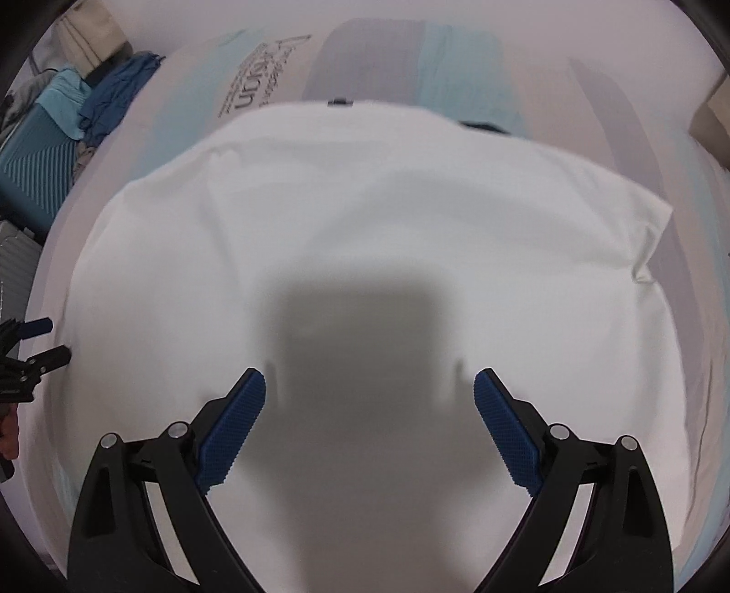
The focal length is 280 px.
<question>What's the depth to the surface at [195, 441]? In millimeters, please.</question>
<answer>62 millimeters</answer>
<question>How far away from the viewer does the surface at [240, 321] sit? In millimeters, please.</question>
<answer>154 millimeters</answer>
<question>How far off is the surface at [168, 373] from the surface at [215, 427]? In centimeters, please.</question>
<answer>11.5 centimeters</answer>
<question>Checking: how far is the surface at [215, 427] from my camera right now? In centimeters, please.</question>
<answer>7.1 centimeters</answer>
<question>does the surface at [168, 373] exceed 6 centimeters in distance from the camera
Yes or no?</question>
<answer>yes</answer>
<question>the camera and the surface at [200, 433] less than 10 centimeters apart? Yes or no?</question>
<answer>yes</answer>
